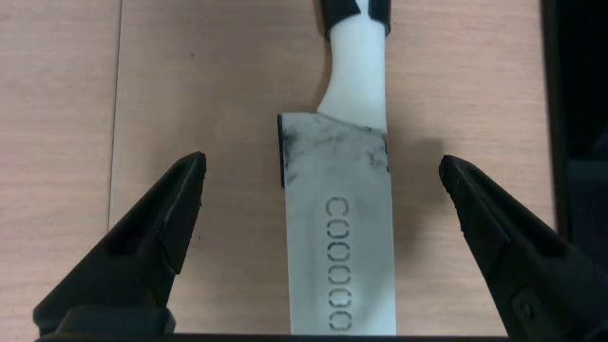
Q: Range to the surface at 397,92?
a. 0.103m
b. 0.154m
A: b
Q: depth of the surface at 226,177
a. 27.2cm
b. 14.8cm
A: b
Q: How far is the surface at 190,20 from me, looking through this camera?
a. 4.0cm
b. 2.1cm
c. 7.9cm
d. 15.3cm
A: d
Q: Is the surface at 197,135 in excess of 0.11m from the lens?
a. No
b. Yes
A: b
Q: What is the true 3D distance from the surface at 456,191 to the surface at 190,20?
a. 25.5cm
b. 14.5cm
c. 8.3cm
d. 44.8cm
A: b
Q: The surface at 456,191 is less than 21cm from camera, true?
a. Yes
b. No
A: a
